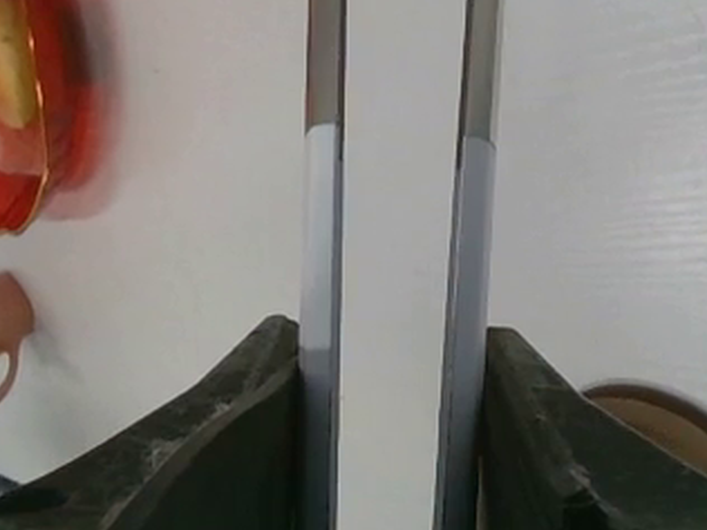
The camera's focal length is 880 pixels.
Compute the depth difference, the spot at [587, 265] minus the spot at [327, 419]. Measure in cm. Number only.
15.6
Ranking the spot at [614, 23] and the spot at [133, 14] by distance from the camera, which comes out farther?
spot at [133, 14]
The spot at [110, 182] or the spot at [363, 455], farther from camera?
spot at [110, 182]
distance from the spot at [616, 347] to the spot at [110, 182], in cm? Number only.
29.6
